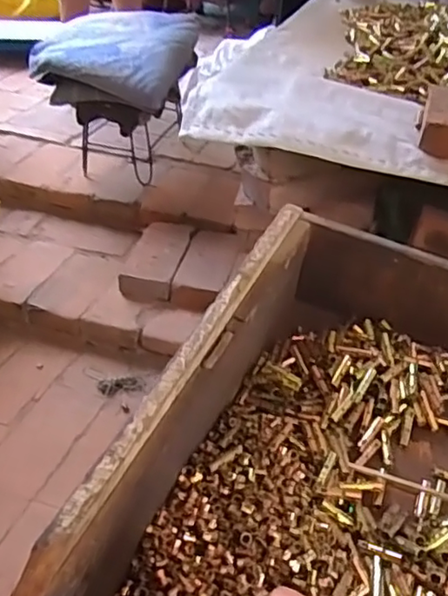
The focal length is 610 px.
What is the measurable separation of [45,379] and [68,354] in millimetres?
76

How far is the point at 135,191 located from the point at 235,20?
1.286 metres

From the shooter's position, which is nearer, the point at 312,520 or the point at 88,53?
the point at 312,520

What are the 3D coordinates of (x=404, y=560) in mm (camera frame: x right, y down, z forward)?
(142, 207, 471)

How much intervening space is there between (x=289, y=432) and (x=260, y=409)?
4.4 centimetres

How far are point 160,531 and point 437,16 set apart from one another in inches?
42.48

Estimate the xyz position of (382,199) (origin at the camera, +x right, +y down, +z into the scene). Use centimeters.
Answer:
(26.9, -16.7, 102.9)

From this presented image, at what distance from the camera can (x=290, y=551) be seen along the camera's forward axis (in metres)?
0.466

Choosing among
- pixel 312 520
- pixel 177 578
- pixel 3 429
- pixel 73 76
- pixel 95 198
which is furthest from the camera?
pixel 95 198

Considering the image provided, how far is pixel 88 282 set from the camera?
4.306 ft

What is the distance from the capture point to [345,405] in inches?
23.09

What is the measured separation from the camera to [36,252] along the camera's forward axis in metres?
1.366

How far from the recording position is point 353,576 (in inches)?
18.40

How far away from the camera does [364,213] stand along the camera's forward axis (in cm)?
97.1

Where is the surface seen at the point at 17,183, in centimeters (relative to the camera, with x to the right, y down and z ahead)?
(-49.6, -27.6, 149.6)

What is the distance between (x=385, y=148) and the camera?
842 mm

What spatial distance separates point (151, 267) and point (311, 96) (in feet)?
1.774

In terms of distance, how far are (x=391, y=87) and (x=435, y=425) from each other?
61.8cm

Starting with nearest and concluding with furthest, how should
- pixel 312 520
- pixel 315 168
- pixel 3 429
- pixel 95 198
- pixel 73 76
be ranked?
pixel 312 520 < pixel 315 168 < pixel 3 429 < pixel 73 76 < pixel 95 198

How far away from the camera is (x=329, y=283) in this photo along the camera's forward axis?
2.269ft

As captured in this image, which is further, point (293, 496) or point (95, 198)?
point (95, 198)

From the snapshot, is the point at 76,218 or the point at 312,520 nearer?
the point at 312,520

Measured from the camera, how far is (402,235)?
1.035 meters
